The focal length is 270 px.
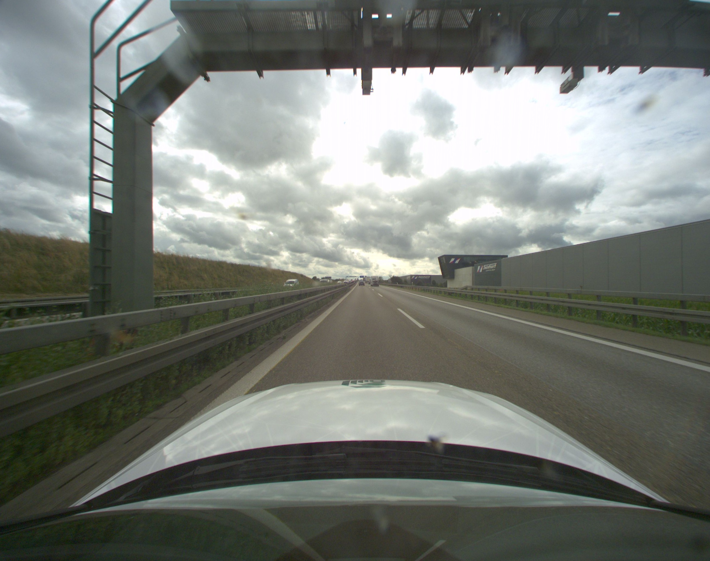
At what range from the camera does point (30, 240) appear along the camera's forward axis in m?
23.0

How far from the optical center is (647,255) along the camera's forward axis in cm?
5525

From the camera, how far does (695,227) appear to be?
4707cm

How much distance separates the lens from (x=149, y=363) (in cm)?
314

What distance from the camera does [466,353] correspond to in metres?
5.49

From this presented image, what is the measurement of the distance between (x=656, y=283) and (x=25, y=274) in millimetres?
90297

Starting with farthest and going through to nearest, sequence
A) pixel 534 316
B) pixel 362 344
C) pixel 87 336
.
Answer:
pixel 534 316 → pixel 362 344 → pixel 87 336

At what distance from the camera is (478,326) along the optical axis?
8706 millimetres

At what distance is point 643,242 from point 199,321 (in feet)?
266

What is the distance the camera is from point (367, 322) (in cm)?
983

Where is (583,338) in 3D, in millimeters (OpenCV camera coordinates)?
(5654, 1499, 6729)

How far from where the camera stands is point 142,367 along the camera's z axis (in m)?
3.04

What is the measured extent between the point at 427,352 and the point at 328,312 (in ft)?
26.8

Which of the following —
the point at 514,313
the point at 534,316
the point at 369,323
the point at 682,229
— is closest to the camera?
the point at 369,323

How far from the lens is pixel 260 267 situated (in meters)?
76.9

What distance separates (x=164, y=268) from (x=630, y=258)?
89118 mm

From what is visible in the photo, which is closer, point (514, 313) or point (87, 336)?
point (87, 336)

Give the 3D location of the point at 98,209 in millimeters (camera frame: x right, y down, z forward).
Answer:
(-4243, -1103, 4311)

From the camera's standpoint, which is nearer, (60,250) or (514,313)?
(514,313)

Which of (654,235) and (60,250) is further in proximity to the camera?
(654,235)

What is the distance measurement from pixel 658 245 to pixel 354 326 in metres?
74.8

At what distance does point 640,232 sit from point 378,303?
71010mm

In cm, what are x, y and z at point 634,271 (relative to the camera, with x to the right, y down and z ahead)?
(5976, -149, 5791)
